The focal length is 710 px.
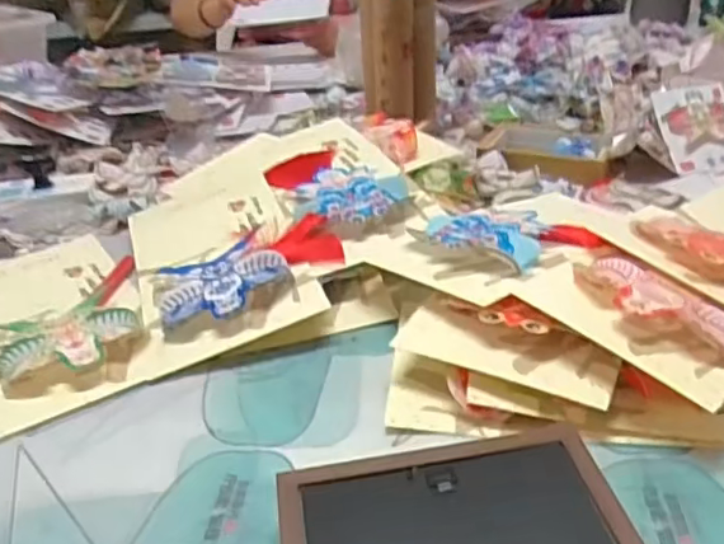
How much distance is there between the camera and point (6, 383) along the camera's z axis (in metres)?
0.638

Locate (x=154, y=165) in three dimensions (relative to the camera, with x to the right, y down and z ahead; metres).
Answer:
(-0.305, -0.156, 1.048)

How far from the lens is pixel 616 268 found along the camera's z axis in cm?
61.3

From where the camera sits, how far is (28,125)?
3.516 feet

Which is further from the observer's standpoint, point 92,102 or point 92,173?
point 92,102

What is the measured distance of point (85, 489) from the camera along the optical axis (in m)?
0.522

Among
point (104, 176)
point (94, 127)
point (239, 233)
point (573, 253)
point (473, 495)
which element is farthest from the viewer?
point (94, 127)

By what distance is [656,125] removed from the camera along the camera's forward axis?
3.370 feet

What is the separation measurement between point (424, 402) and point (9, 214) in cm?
64.5

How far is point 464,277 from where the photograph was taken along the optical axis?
0.618m

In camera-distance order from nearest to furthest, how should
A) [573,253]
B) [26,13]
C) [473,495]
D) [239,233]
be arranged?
1. [473,495]
2. [573,253]
3. [239,233]
4. [26,13]

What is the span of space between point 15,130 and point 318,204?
552 millimetres

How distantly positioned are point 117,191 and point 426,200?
454 mm

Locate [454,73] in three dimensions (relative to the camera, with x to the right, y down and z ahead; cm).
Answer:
(17.5, -37.8, 135.9)

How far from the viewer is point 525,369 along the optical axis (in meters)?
0.555

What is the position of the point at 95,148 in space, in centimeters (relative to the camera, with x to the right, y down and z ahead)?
(-40.8, -19.0, 109.5)

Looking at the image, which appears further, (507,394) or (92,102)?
(92,102)

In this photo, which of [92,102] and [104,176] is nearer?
[104,176]

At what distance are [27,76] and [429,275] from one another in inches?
32.86

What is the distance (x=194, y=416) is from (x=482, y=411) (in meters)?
0.233

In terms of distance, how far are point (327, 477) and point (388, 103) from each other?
732 millimetres

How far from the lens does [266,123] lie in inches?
50.01

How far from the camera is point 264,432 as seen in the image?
1.872 feet
